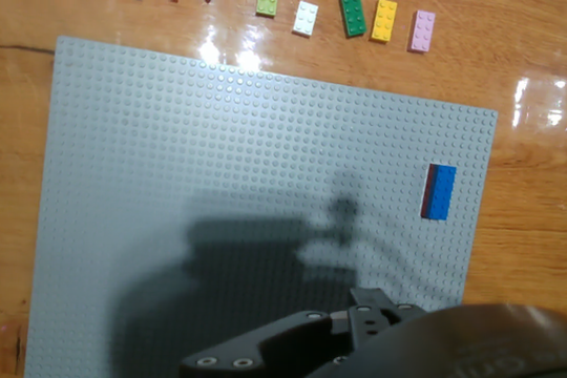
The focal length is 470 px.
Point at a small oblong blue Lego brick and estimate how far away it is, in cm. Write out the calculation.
Position in the image: (442, 191)
Opposite edges: (435, 218), (443, 166)
Span in pixels = √((443 − 435)² + (218 − 166)²) = 53 px
Physical span ≈ 4.6 cm
Depth = focal length × physical span ÷ span in pixels = 470 × 4.6 ÷ 53 = 40.8 cm
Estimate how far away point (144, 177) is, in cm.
40.0
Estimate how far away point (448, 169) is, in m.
0.42
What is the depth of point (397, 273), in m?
0.44
